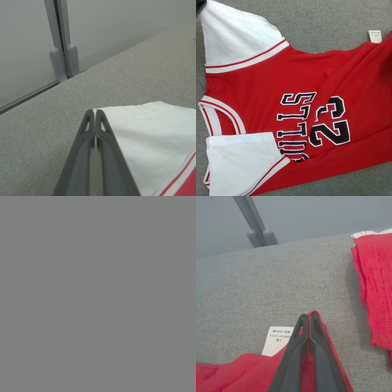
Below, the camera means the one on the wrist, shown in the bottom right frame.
**how far past the spot at [262, 256] is the spot at [302, 231], depth-wise
I need it in millimeters.**
263

**If I'm looking through this camera, how far away is the spot at [272, 221], in millimeters?**
477

**camera to the spot at [198, 288] distance pls
I need it in millimeters.**
215

**Could you work out the distance between the spot at [373, 248] and the spot at [198, 288], in millimeters?**
238

**If I'm looking through this camera, how far away is the spot at [373, 248], in millimeters?**
120

**Compared with the spot at [369, 254], is the spot at [332, 245] farther from the camera?**
Yes

**I want to know how far the spot at [332, 245] is from the spot at [369, 254]. I need it in millimeters.**
100

